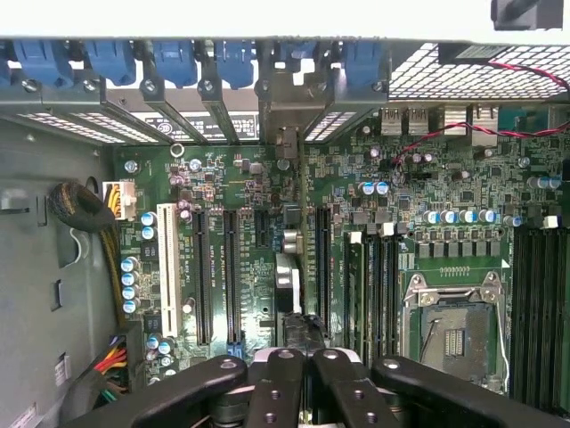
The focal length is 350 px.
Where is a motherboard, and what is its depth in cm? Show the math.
Location: (401, 247)
Opposite edges: (121, 246), (515, 257)
Size in pixels = √((515 - 121)² + (257 - 246)²) = 394 px
Actual size ≈ 27.6 cm
Distance from the camera = focal length × actual size / size in pixels = 350 × 27.6 / 394 = 24.5 cm
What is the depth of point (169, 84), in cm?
12.2
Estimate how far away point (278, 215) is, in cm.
23.7
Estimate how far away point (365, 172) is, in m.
0.239
